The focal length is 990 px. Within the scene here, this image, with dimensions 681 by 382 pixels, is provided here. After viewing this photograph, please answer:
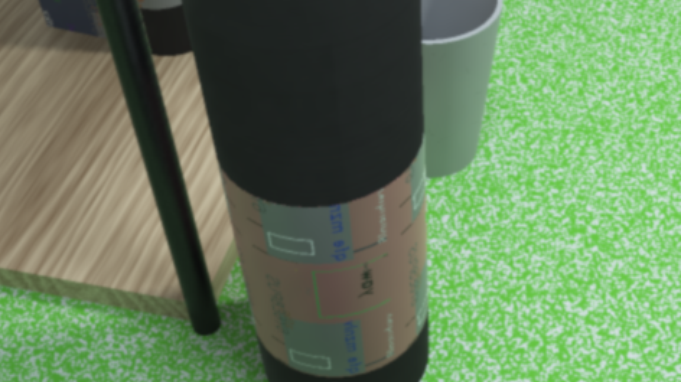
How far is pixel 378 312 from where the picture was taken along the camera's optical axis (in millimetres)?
437

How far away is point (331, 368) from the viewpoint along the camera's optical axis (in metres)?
0.459

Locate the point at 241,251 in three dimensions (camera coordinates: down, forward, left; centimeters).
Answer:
(2.7, 43.4, 4.3)

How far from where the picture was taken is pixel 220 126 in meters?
0.375

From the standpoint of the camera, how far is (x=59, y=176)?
1.998 feet

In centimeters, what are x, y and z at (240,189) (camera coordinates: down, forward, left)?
(-0.1, 39.3, 4.0)

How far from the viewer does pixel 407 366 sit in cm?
48.2

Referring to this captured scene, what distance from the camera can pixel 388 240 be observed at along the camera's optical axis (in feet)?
1.342

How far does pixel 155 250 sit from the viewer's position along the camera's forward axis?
560 millimetres

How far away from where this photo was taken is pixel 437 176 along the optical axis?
0.606 metres

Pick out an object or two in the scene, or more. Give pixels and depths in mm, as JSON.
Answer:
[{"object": "bottle", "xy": [315, 100], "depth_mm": 344}]
